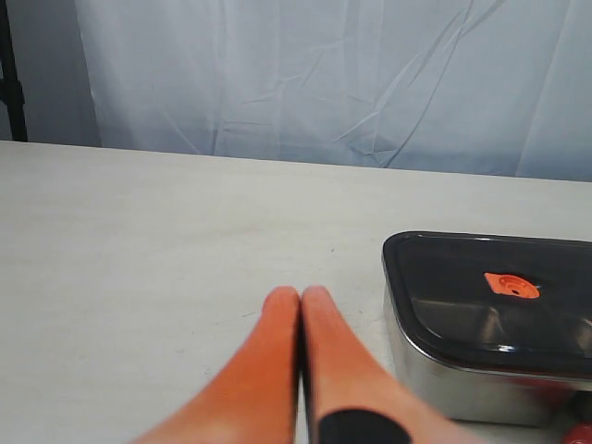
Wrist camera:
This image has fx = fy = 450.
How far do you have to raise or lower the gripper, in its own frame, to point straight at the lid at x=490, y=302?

Down: 10.8 cm.

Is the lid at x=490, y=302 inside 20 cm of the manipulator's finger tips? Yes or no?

No.

